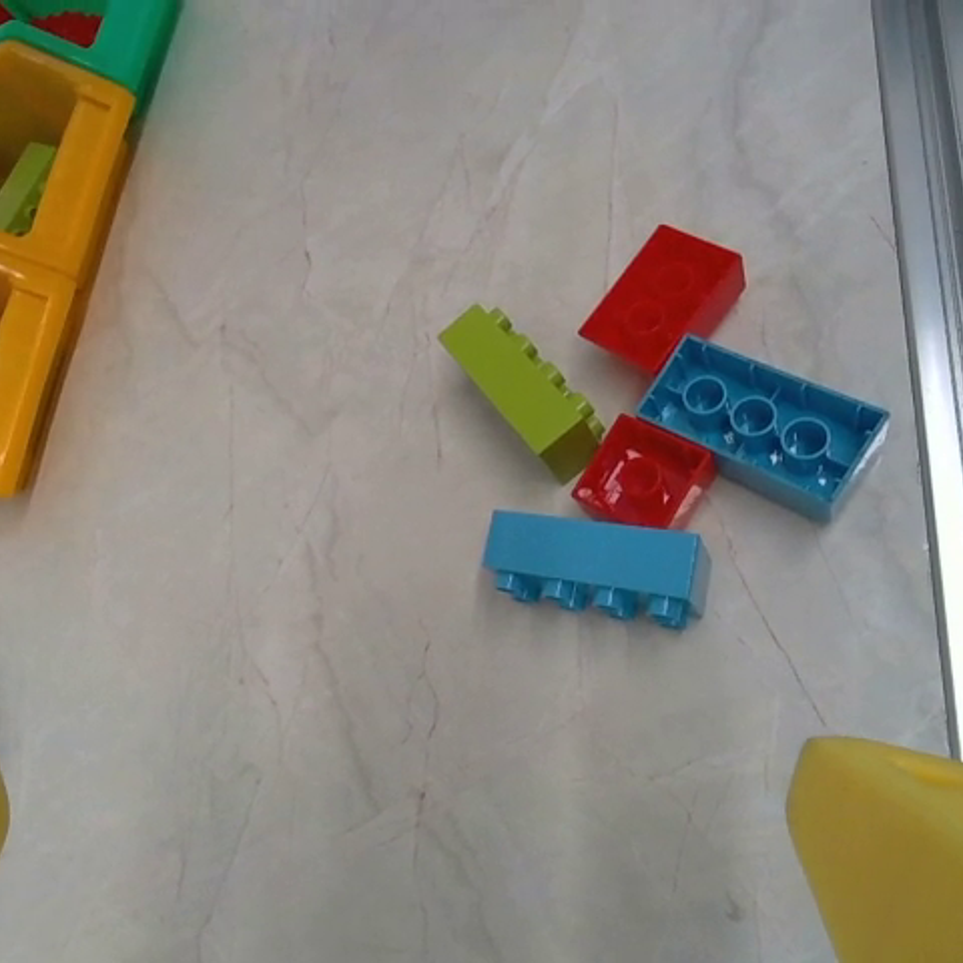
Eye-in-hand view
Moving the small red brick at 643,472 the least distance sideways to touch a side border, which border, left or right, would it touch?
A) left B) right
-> B
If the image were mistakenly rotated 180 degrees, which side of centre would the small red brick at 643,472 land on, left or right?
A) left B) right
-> A
